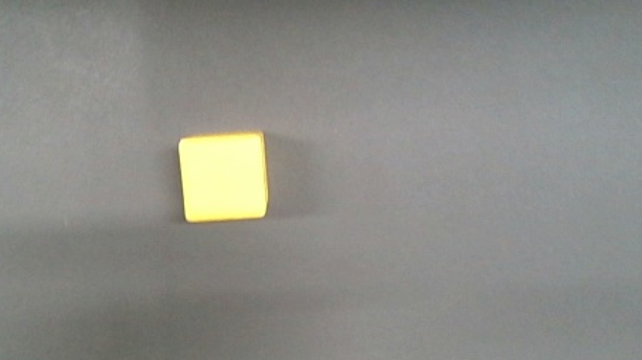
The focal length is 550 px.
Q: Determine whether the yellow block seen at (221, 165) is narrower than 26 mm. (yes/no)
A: No
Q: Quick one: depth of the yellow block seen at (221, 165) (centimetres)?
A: I'd estimate 32.4 cm.
